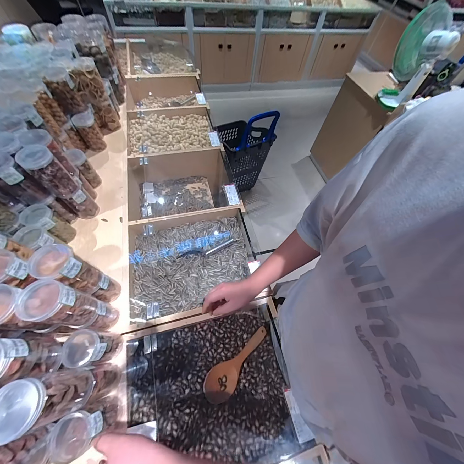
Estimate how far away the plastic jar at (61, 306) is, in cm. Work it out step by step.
Endpoints: (17, 301), (97, 308)
Actual size ≈ 15.2 cm
Apparent size = sqrt((97 - 17)^2 + (308 - 301)^2) = 80 px
Focal length ≈ 200 px
Distance = focal length * actual size / apparent size = 200 * 15.2 / 80 = 38.0 cm
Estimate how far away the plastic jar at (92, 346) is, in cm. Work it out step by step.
Endpoints: (61, 352), (123, 341)
Actual size ≈ 13.9 cm
Apparent size = sqrt((123 - 61)^2 + (352 - 341)^2) = 63 px
Distance = focal length * actual size / apparent size = 200 * 13.9 / 63 = 44.1 cm
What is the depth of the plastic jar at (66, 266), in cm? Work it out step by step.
Endpoints: (30, 257), (102, 276)
Actual size ≈ 15.0 cm
Apparent size = sqrt((102 - 30)^2 + (276 - 257)^2) = 74 px
Distance = focal length * actual size / apparent size = 200 * 15.0 / 74 = 40.5 cm
